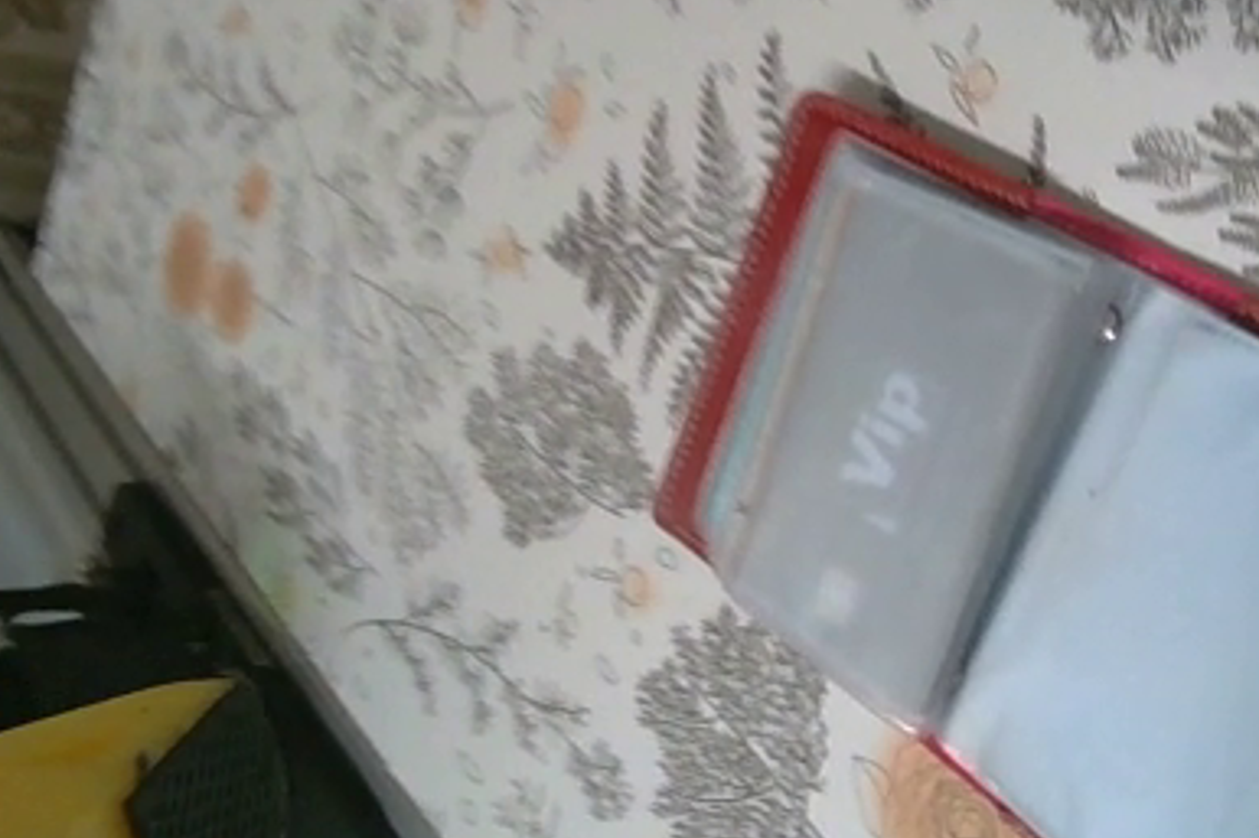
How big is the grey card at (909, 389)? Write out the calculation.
Physical size: about 9.5 cm
Edges: (787, 638), (996, 213)
Size in pixels = sqrt((996 - 787)^2 + (638 - 213)^2) = 474 px
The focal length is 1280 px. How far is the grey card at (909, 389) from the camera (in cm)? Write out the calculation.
Depth = focal length * physical size / size in pixels = 1280 * 9.5 / 474 = 25.7 cm
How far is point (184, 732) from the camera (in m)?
0.08
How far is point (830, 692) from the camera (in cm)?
25.9
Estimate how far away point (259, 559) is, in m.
0.42
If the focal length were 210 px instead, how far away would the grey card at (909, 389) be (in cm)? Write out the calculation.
Depth = focal length * physical size / size in pixels = 210 * 9.5 / 474 = 4.2 cm
